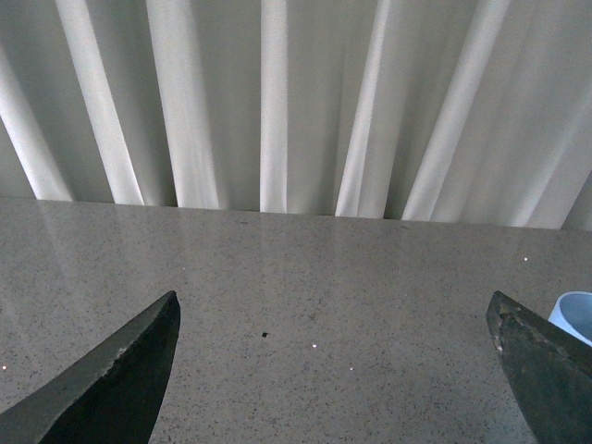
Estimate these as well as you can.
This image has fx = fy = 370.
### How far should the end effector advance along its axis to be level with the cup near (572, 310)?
Approximately 19.3cm

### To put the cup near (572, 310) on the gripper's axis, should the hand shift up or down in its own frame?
Down

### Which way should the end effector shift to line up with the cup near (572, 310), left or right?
Right

